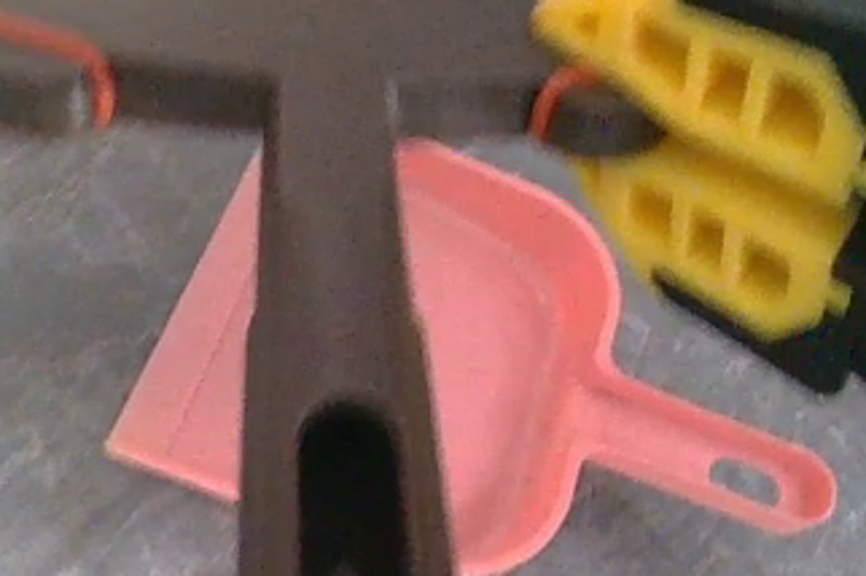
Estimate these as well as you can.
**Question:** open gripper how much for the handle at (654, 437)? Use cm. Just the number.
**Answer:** 2.8

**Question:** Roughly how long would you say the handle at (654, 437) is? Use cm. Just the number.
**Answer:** 7.7

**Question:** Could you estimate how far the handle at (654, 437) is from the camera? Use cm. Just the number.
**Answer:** 32.5

